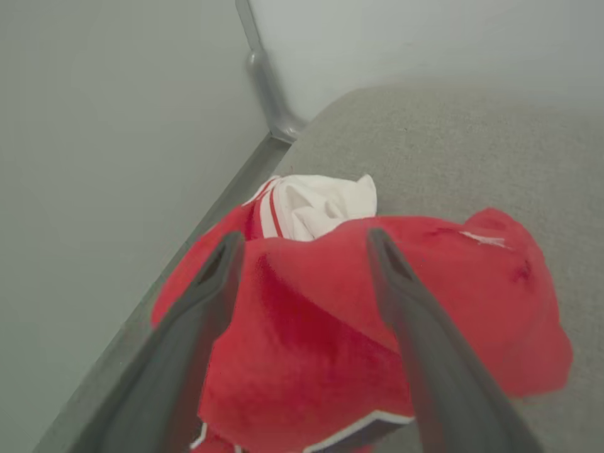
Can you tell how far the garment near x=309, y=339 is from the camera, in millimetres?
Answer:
It's about 117 mm away.
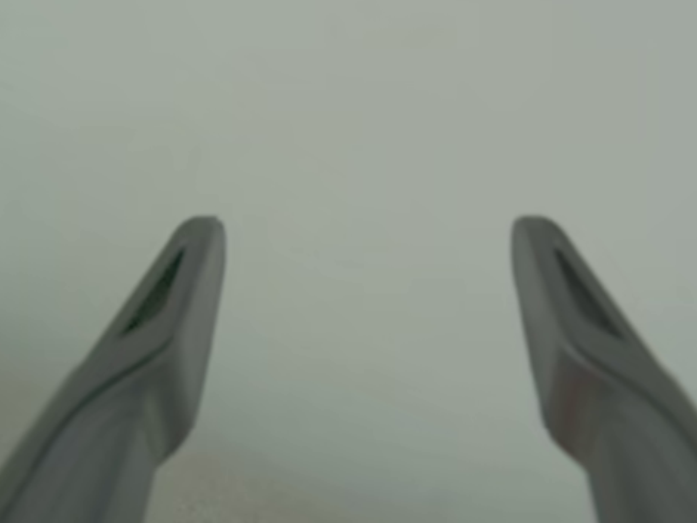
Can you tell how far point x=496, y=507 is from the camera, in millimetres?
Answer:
It's about 570 mm away.
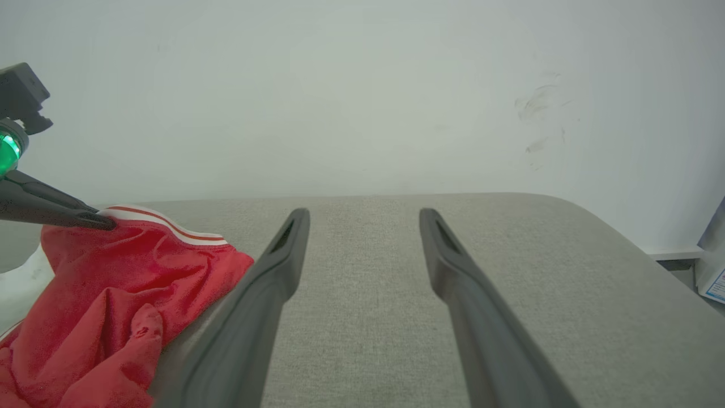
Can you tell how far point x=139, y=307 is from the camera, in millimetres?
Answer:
It's about 206 mm away.
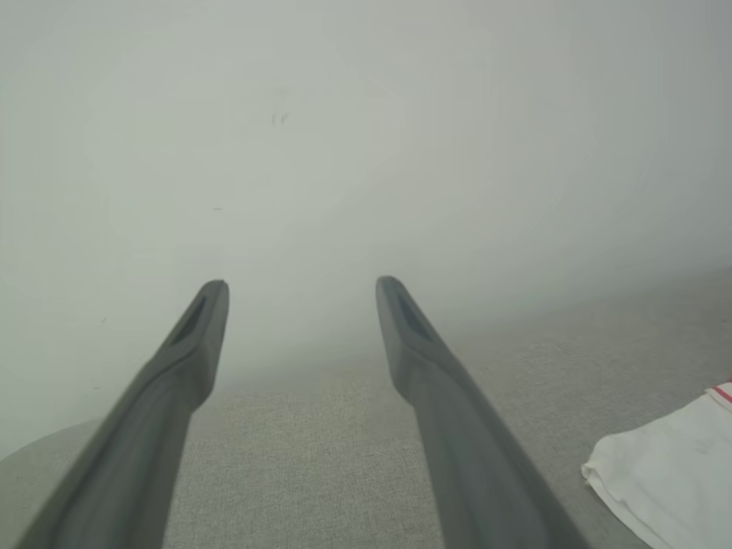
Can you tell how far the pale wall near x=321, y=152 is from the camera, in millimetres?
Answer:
It's about 474 mm away.
